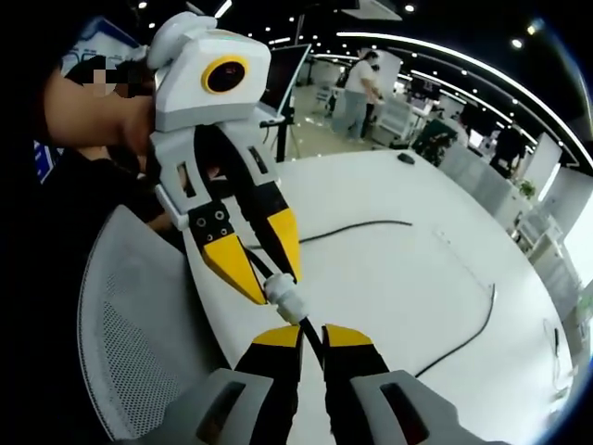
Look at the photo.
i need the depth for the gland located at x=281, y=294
116 mm.
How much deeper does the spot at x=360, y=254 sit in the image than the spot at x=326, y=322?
by 106 mm
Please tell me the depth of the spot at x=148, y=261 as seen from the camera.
Estimated at 226 mm.
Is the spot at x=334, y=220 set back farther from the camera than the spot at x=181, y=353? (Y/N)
Y
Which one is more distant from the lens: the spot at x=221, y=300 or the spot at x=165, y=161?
The spot at x=221, y=300 is deeper.
